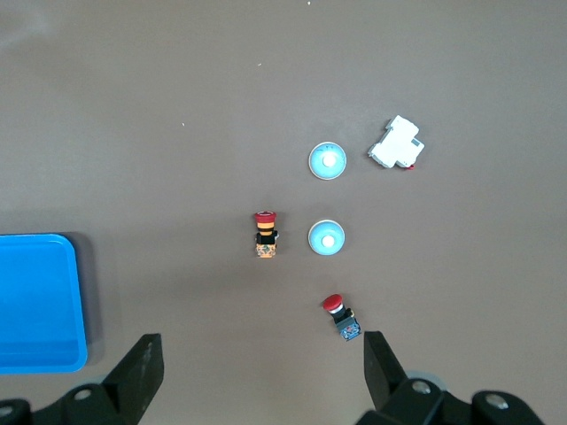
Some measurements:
Confirm or deny: the white circuit breaker is wider than 0.09 m.
No

distance camera the white circuit breaker
(Unit: metres) Round it. Number only.
0.56

